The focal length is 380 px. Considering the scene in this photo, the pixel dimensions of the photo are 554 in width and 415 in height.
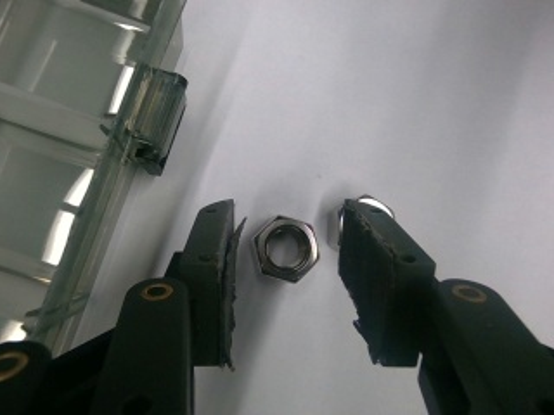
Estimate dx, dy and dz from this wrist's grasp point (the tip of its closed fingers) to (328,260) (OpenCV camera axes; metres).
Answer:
(0.015, 0.012, 0.025)

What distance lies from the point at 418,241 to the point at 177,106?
10.1 centimetres

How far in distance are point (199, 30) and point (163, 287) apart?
10.8 cm

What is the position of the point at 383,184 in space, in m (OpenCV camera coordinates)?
(0.041, -0.009, 0.147)

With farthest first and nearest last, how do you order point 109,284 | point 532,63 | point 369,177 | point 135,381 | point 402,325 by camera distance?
point 532,63
point 369,177
point 109,284
point 402,325
point 135,381

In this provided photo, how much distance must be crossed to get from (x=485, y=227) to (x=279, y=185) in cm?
8.5

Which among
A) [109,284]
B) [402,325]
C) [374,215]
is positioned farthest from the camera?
[109,284]

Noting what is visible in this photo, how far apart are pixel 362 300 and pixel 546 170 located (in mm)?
123

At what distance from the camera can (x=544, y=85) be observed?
0.548 ft

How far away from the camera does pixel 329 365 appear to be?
135 millimetres

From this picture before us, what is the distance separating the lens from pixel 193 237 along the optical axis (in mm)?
83

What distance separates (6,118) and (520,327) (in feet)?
0.48

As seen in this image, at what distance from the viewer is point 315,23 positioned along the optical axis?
0.15m

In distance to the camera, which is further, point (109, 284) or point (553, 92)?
point (553, 92)

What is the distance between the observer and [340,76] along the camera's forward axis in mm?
148

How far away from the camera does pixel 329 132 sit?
145 millimetres

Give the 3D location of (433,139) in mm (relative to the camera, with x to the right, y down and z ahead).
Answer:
(62, -27, 153)

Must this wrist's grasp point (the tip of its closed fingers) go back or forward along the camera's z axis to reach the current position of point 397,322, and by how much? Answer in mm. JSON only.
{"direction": "back", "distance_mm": 37}

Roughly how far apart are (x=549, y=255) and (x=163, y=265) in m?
0.15

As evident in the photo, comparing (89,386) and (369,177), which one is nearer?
(89,386)

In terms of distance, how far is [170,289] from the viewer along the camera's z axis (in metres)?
0.07

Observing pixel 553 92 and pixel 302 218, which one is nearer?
pixel 302 218

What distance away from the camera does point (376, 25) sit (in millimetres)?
154

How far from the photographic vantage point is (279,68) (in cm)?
14.4

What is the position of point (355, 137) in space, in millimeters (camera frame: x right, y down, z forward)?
(30, -27, 147)

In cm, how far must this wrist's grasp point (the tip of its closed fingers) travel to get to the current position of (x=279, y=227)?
1.2

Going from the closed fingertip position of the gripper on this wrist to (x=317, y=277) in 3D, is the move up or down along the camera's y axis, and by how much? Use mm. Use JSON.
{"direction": "down", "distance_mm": 18}
